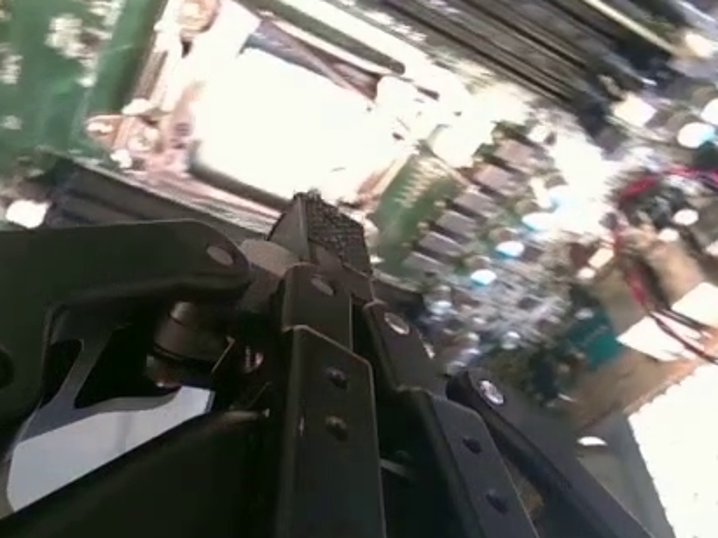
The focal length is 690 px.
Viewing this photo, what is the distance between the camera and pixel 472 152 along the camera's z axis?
0.23m

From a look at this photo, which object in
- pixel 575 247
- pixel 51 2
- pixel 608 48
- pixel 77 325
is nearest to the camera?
pixel 77 325

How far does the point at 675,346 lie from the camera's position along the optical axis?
0.25 meters

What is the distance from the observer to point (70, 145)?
0.21 m

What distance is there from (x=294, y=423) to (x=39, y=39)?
158 millimetres

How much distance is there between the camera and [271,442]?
0.261ft

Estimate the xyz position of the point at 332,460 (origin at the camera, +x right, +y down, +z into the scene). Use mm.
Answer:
(-3, 21, 77)

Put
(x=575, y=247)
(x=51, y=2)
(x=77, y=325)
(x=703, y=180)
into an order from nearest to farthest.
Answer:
1. (x=77, y=325)
2. (x=51, y=2)
3. (x=703, y=180)
4. (x=575, y=247)

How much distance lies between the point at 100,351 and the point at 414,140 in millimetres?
140

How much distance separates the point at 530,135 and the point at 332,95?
0.07 m

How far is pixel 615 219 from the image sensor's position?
247 mm

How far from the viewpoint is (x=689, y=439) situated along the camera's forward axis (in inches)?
9.57

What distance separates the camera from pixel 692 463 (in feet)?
0.79

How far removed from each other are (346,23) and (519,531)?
0.482ft

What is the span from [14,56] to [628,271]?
215 millimetres

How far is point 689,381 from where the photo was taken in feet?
0.82

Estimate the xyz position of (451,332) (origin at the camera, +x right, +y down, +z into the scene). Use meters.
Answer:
(0.037, 0.026, 0.284)

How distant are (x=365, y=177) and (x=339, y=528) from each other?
6.41 inches

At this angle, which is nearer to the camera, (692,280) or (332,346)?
(332,346)

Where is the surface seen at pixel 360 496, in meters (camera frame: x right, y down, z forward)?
(0.000, 0.024, 0.074)

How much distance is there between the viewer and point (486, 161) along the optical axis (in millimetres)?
223

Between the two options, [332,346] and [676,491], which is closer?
[332,346]

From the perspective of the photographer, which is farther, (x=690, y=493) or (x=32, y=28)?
(x=690, y=493)
